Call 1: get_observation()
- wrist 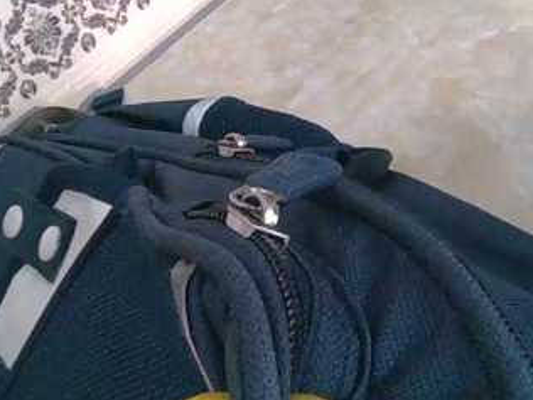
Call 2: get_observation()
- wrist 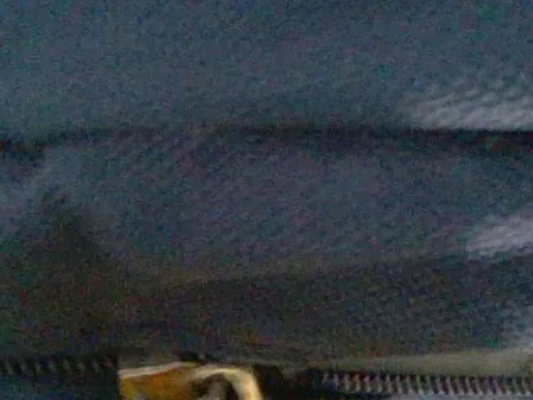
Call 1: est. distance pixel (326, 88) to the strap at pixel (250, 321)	41.1 centimetres
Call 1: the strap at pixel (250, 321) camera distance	9.0 centimetres
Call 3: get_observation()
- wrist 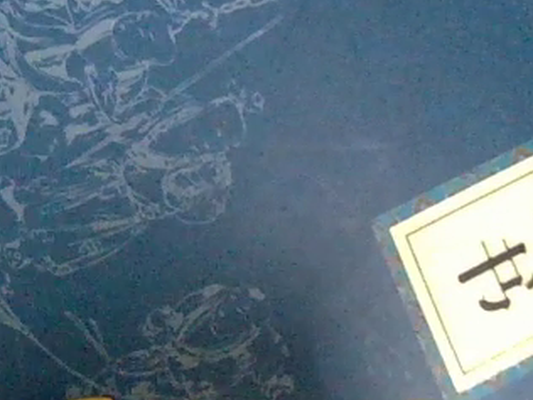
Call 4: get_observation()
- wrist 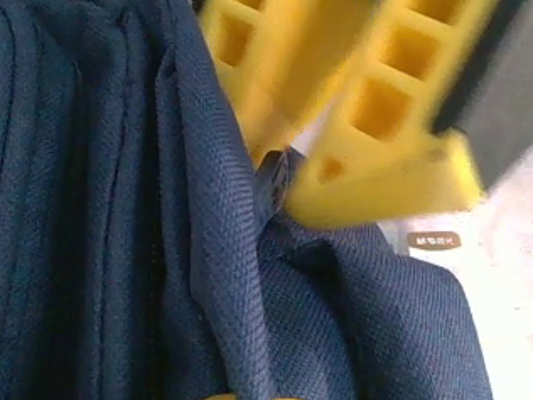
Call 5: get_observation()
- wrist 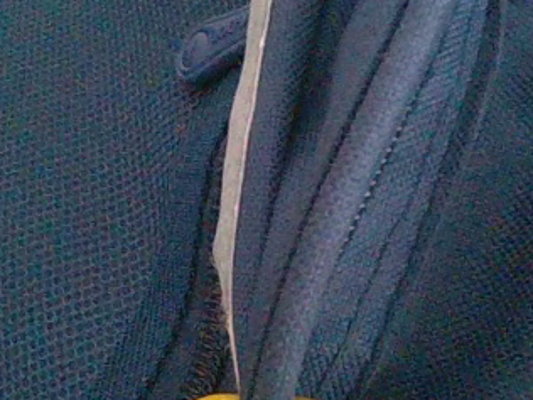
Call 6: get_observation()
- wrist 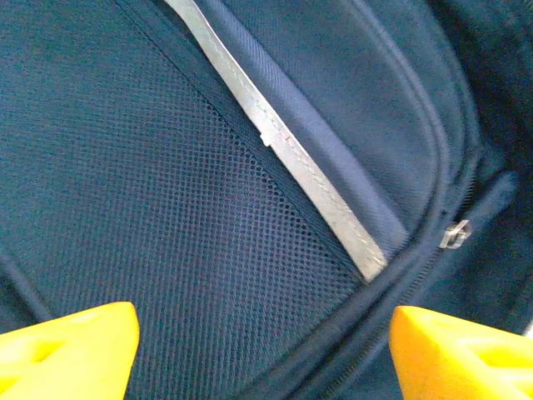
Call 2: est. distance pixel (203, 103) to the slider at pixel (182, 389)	4.2 centimetres
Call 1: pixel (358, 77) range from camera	49.0 centimetres
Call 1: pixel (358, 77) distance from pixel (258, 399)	43.0 centimetres
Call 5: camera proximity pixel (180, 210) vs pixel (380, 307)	pixel (380, 307)
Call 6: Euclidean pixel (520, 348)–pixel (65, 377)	9.1 centimetres
